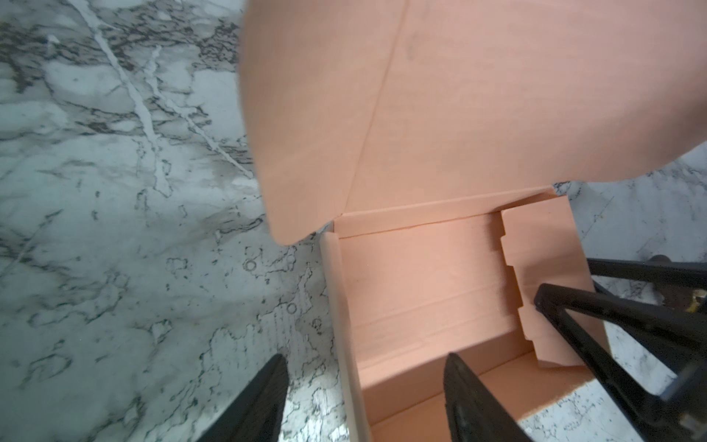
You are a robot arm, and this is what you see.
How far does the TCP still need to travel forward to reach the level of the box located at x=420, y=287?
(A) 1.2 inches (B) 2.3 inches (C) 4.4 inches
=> B
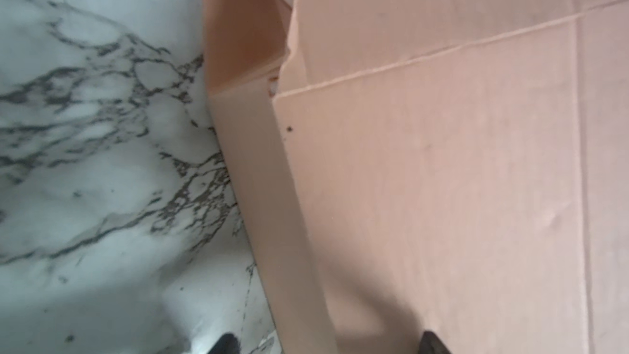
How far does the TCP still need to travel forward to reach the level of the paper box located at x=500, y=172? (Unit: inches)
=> 0.4 inches
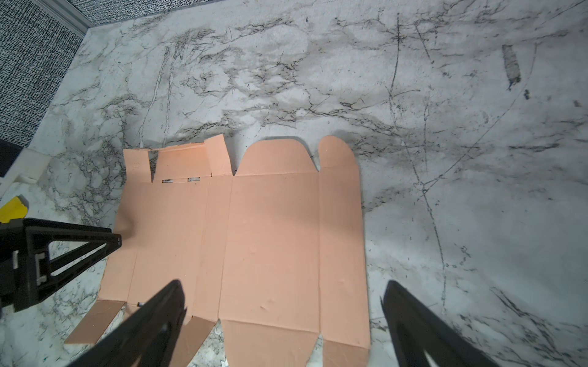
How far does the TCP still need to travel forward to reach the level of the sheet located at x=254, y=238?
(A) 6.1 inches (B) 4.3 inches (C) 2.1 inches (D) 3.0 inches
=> B
